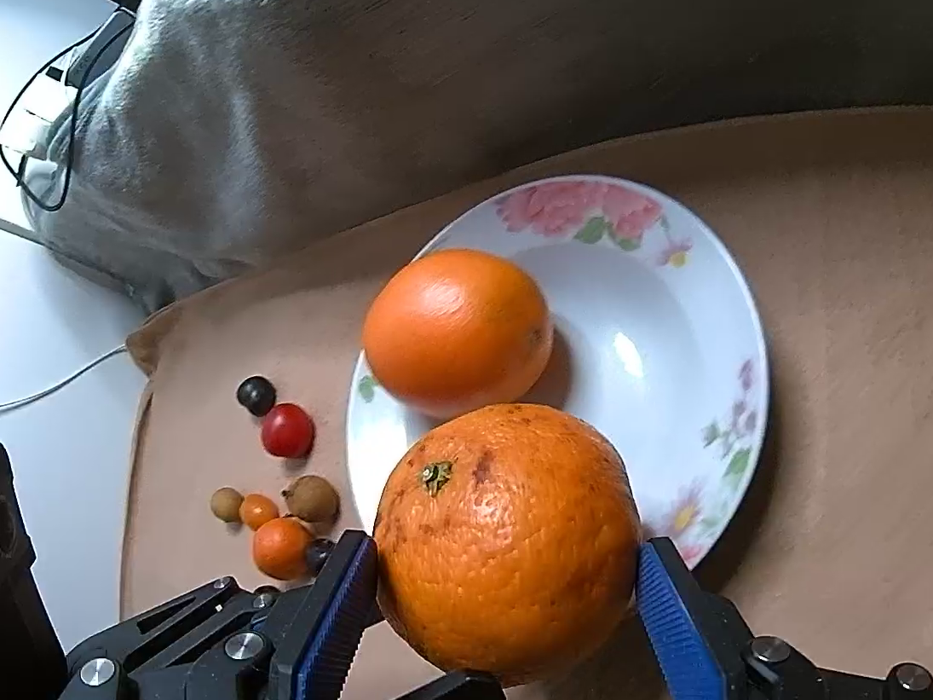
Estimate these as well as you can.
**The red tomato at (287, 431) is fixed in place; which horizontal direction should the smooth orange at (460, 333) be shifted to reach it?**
left

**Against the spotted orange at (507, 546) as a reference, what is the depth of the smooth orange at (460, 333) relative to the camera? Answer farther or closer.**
farther

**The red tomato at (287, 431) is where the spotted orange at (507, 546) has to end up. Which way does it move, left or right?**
left

